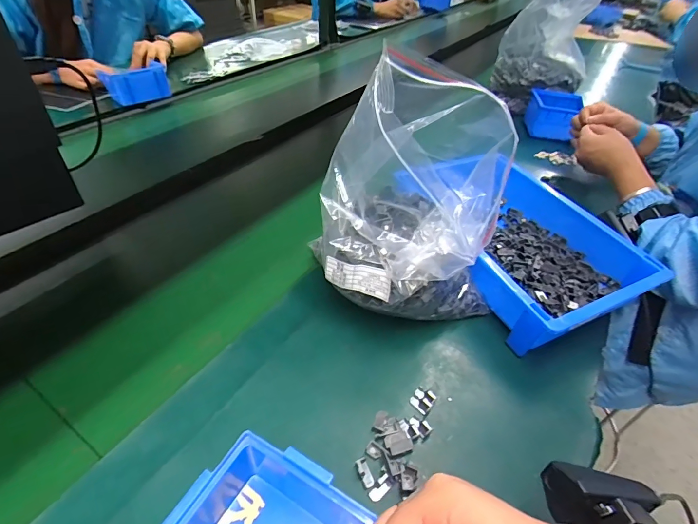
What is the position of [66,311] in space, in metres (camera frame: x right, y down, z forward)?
(-0.354, 0.062, 0.479)

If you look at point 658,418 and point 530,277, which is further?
point 658,418

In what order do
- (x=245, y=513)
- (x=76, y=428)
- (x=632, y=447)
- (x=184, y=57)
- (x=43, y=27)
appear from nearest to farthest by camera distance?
(x=245, y=513) < (x=76, y=428) < (x=43, y=27) < (x=632, y=447) < (x=184, y=57)

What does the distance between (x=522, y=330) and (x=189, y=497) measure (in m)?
0.351

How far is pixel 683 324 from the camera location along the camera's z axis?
0.605m

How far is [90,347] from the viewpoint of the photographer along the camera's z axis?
0.417 metres

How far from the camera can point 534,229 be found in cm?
56.1

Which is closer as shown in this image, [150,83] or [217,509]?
[217,509]

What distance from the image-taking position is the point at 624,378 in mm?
702

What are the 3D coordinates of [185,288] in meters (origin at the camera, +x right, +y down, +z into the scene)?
(-0.209, 0.034, 0.491)

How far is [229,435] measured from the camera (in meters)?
0.348

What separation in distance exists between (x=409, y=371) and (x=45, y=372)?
0.372 m

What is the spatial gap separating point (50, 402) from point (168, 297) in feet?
0.516

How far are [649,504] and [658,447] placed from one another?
47.80 inches

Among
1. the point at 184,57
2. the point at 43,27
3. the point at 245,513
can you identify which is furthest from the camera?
the point at 184,57

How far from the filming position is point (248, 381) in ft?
1.254

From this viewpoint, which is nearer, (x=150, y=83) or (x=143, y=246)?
(x=143, y=246)

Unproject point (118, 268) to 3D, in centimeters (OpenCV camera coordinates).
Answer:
(-32.6, 1.0, 54.2)

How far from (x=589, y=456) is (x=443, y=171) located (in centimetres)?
31.4

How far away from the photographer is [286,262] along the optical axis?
50.6 centimetres

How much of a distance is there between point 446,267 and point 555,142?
0.631 m

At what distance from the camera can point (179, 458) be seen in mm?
330

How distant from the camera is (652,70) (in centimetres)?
120.3
